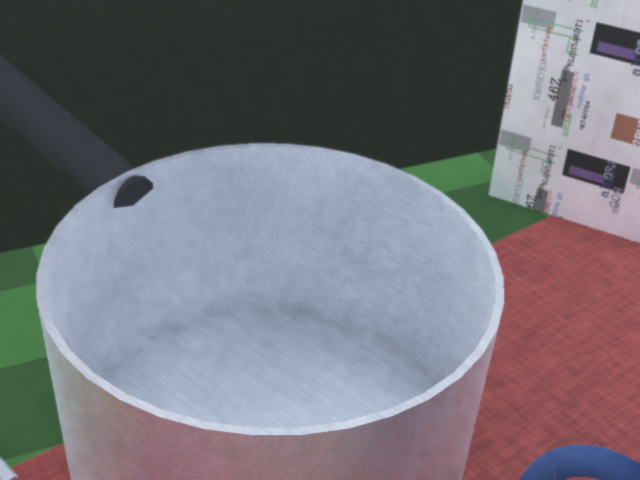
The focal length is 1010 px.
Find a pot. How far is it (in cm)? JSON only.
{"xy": [257, 311], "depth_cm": 49.1}
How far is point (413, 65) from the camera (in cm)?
99.4
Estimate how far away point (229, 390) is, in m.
0.447
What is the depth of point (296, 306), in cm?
49.0
